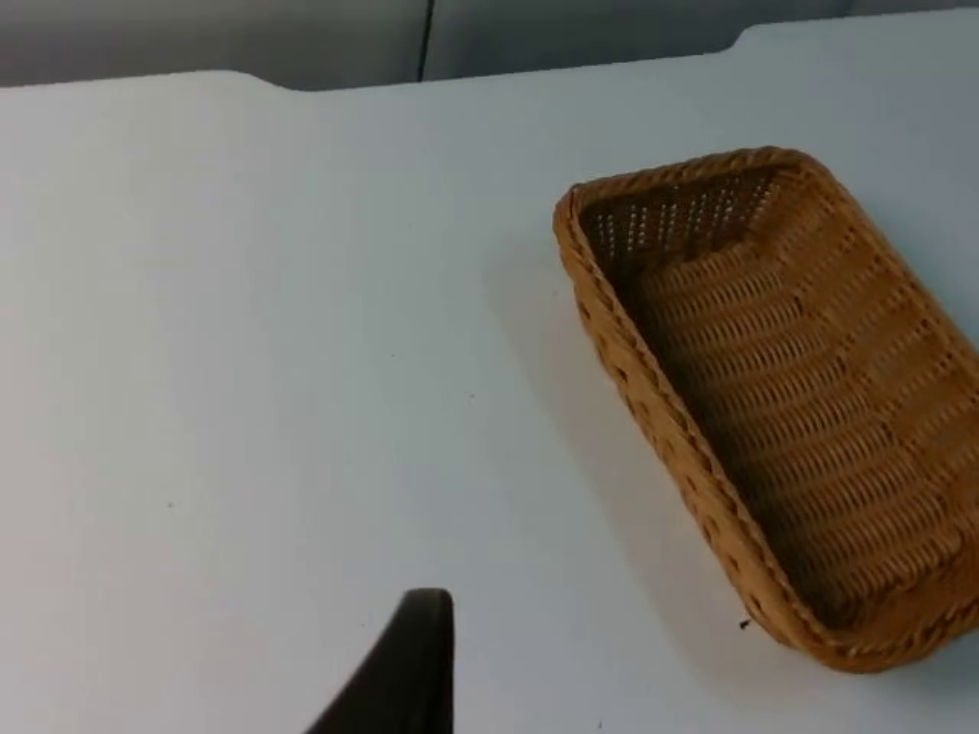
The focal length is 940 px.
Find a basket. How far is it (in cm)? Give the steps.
Location: (767, 381)
Opposite edges: (667, 470), (941, 309)
Size in the image = √((941 − 667)² + (470 − 309)²) = 318 px
True size ≈ 18.6 cm
Distance = focal length × true size / size in the image = 940 × 18.6 / 318 = 55.0 cm
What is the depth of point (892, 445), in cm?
54.5
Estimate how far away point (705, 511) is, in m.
0.474
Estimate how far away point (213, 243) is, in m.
0.556
